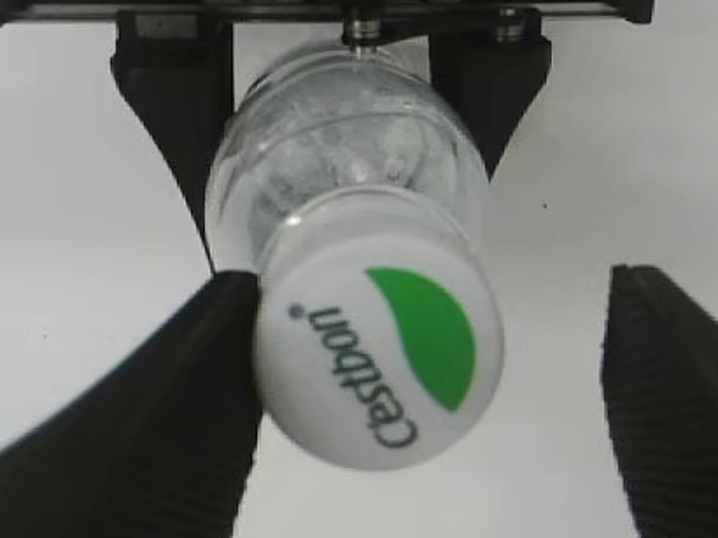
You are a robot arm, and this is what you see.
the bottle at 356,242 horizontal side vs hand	left
